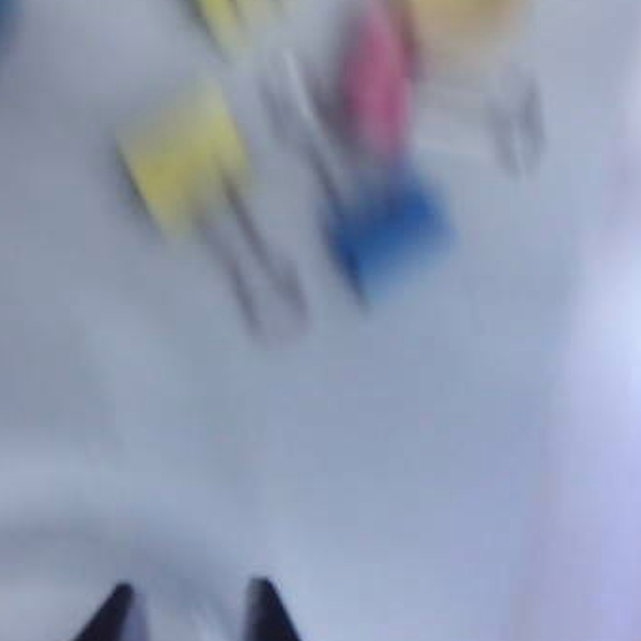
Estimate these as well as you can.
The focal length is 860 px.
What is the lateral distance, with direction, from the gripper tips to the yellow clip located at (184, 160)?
1.3 centimetres left.

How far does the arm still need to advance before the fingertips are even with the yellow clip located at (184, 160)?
11.1 centimetres.

